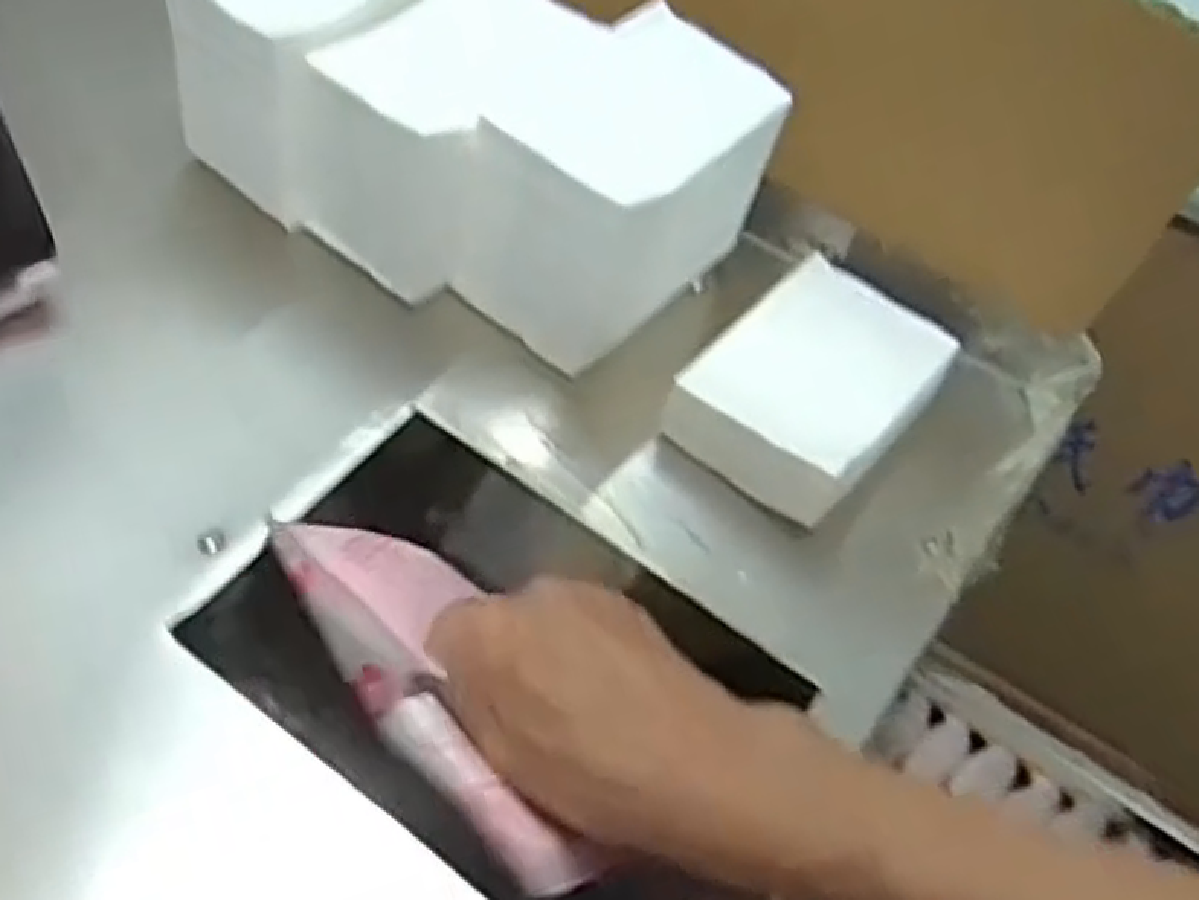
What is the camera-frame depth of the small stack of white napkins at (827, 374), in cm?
45.7
